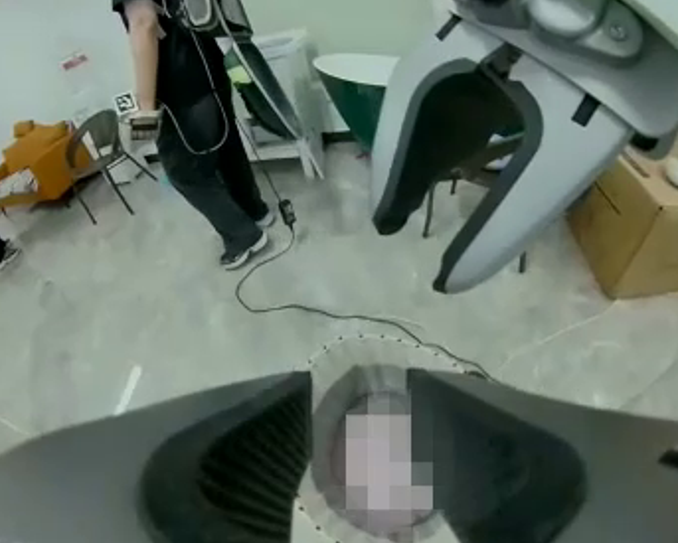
> which is deeper the surface at [344, 241] or the surface at [520, 295]
the surface at [344, 241]
> I need the actual distance from the surface at [131, 170] to the surface at [350, 269], not the on-screen one. [centimetres] Round it.
234 centimeters
> Which is the more distant of the surface at [131, 170] and the surface at [82, 283]?
the surface at [131, 170]
> Which is closer: the surface at [402, 318], the surface at [350, 269]?
the surface at [402, 318]
> From where this photo was taken, how far away is the surface at [244, 220], in centimetres? Round it.
132 centimeters
> dist the surface at [402, 318] to the surface at [344, 241], in centimetres? Round it.
51 centimeters
